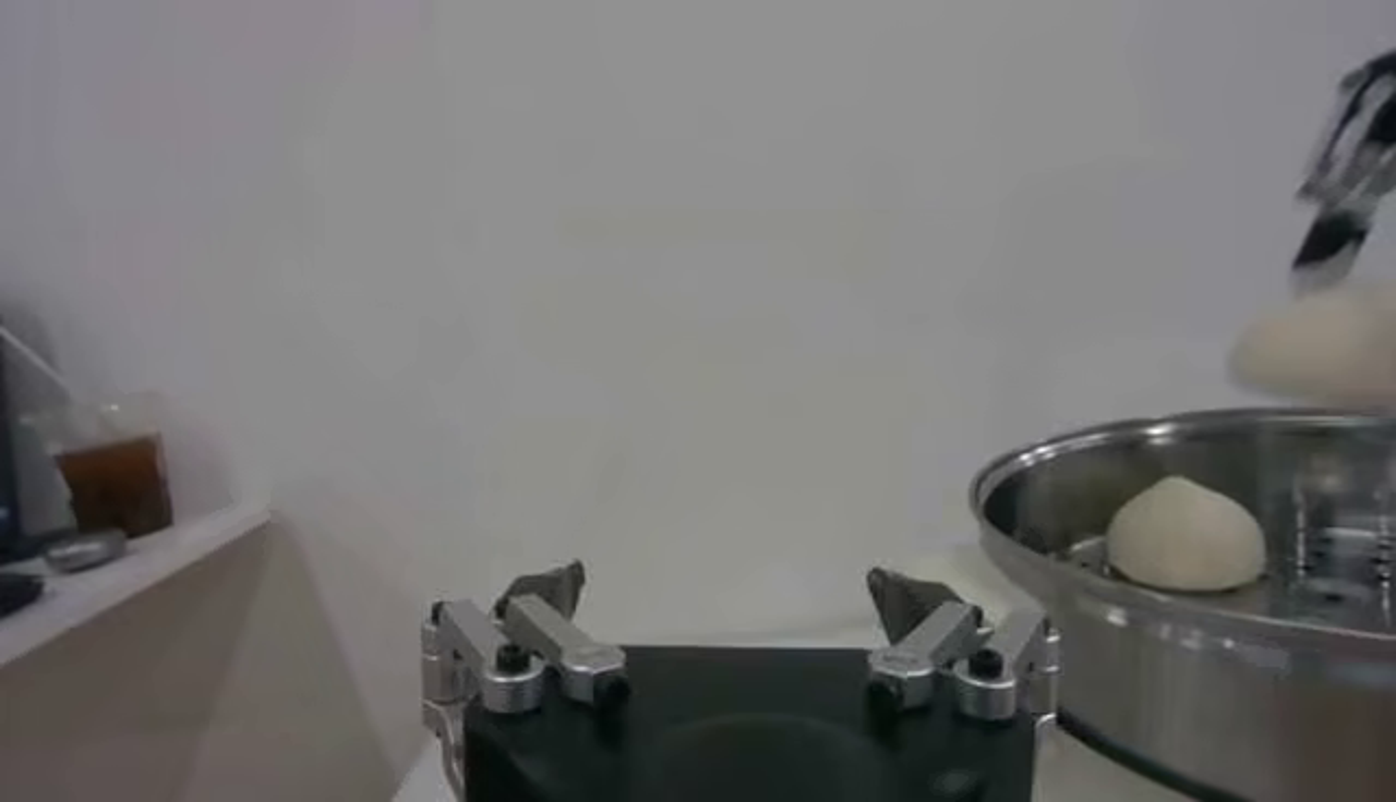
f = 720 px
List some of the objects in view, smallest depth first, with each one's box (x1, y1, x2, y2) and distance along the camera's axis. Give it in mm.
- metal steamer pot: [973, 410, 1396, 802]; 222 mm
- cup of brown liquid: [22, 392, 172, 536]; 617 mm

